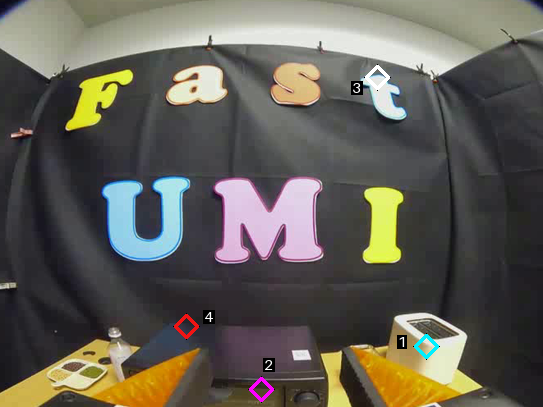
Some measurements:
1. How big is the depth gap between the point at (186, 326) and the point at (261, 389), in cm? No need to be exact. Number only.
21
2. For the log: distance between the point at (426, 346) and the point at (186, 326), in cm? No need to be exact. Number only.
52
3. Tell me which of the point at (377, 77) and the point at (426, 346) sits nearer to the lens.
point at (426, 346)
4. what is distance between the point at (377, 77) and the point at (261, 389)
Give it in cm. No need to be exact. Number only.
130
